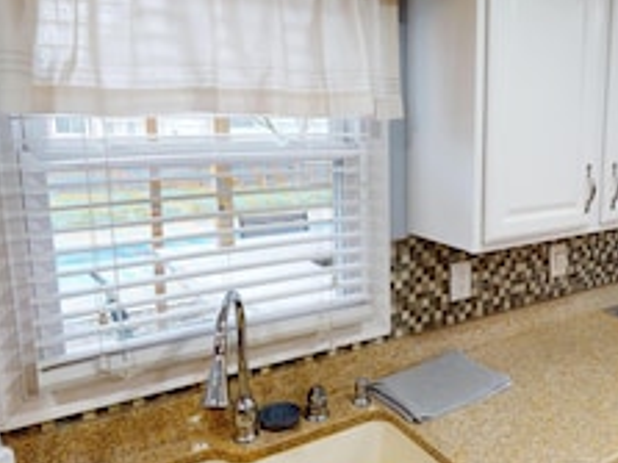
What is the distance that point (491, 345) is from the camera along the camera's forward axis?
5.78ft

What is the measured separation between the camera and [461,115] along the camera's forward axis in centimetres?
146

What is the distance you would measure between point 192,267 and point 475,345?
86 cm

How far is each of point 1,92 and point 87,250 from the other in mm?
365

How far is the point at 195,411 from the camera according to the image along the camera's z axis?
150 cm

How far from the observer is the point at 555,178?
155 cm

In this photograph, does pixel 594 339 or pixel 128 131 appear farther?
pixel 594 339

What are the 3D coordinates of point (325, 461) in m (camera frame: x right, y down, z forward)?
(0.07, 0.55, 1.44)

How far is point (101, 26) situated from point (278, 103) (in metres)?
0.38

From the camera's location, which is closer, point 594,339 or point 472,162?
point 472,162

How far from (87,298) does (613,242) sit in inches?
69.8

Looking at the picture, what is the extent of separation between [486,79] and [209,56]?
0.66 metres

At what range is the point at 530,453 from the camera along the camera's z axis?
122 cm

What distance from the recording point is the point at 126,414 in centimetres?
148

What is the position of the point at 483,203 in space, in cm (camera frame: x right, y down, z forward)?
(48, -7, 147)

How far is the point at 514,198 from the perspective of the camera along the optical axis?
4.92 ft

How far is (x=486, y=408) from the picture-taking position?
1410mm

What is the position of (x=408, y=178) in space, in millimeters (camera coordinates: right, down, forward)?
(316, -156, 1668)

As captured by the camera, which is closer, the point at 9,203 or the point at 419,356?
the point at 9,203

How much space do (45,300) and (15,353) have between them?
12 centimetres

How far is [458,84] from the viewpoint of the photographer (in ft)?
4.75
